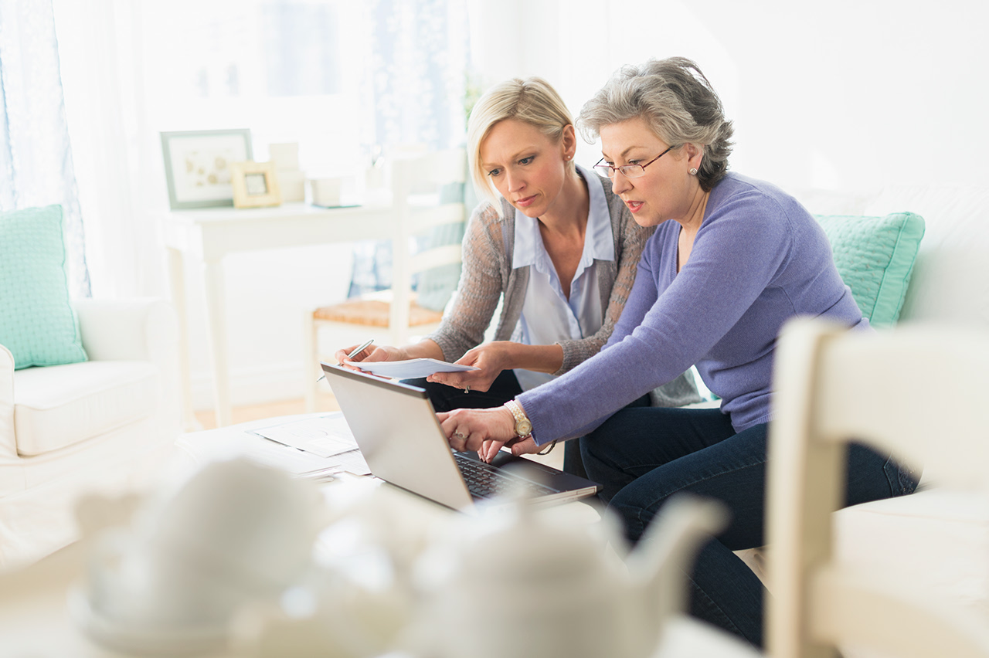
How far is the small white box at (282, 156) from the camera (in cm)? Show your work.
Opposite edges: (269, 156), (298, 156)
Physical span ≈ 10.6 cm
Apparent span = 298 - 269 = 29 px
Focal length ≈ 870 px
Distance from the camera = focal length × physical span / apparent span = 870 × 10.6 / 29 = 318.0 cm
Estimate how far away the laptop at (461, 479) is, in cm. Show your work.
Opposite edges: (321, 363), (571, 500)
Physical span ≈ 38.0 cm
Apparent span = √((571 - 321)² + (500 - 363)²) = 285 px
Distance from the camera = focal length × physical span / apparent span = 870 × 38.0 / 285 = 116.0 cm
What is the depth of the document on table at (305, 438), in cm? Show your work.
Opposite edges: (256, 429), (367, 474)
Physical span ≈ 20.1 cm
Apparent span = √((367 - 256)² + (474 - 429)²) = 120 px
Distance from the camera = focal length × physical span / apparent span = 870 × 20.1 / 120 = 145.7 cm
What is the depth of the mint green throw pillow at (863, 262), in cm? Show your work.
Opposite edges: (873, 216), (873, 326)
Physical span ≈ 20.7 cm
Apparent span = 326 - 216 = 110 px
Distance from the camera = focal length × physical span / apparent span = 870 × 20.7 / 110 = 163.7 cm
